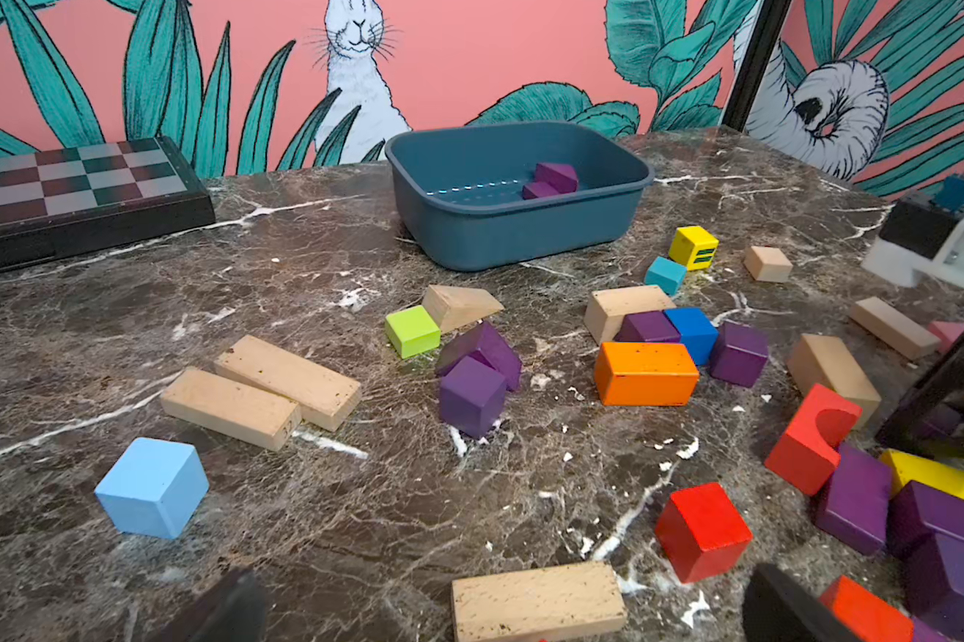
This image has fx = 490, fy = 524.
Left or right: where is the dark blue-grey storage bin at (471, 218) relative to the jaws?
A. right B. left
B
How far do I need to slide sideways to line up with the wooden block at (558, 603)?
A. 2.5 centimetres to the left B. 2.5 centimetres to the right
B
image from the wrist: is it up or down to get on the wooden block at (558, 603)
A. up B. down
B
Find the depth of the dark blue-grey storage bin at (471, 218).
A. 8.8 centimetres B. 18.6 centimetres C. 39.4 centimetres
C
